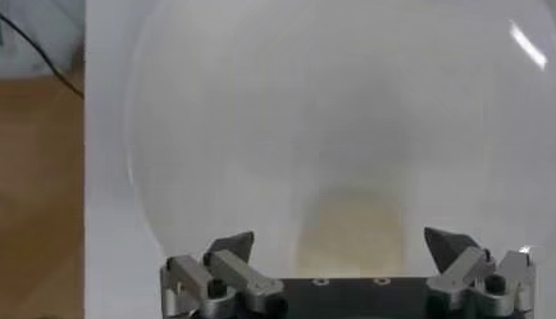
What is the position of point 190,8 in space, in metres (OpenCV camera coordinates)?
(-0.055, -0.097, 0.273)

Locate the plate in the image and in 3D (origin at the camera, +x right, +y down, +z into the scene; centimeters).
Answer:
[242,65], at (-2.3, -6.4, 29.2)

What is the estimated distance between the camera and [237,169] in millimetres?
301

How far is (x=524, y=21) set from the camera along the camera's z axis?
0.28 meters

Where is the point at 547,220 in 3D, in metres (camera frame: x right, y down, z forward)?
(0.207, 0.048, 0.305)

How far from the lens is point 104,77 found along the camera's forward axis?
0.972 ft

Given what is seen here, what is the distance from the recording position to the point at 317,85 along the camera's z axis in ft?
0.98

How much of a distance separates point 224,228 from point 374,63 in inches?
6.24

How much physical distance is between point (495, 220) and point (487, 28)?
14.5cm

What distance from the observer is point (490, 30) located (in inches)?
11.38

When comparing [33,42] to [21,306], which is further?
[21,306]

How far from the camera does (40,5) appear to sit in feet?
2.54

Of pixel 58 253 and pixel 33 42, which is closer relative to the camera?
pixel 33 42

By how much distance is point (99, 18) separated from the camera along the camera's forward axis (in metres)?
0.29

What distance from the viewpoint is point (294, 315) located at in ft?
0.49

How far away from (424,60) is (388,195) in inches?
4.03

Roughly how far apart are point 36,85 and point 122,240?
0.87 m
